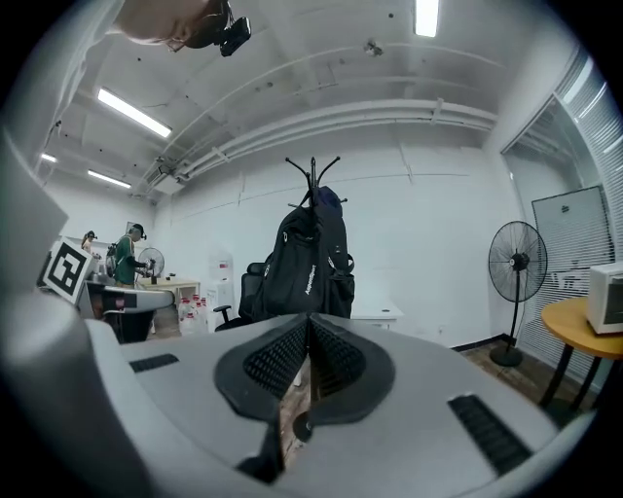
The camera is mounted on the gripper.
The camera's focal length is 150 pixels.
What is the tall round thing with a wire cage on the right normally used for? Blowing air to cool people
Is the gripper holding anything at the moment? No, nothing
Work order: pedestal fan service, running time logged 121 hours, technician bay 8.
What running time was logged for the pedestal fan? The logged running time was 121 hours.
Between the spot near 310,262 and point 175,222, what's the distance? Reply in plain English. A string stretched from the spot near 310,262 to point 175,222 would measure 13.9 feet.
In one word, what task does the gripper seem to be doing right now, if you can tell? Unclear
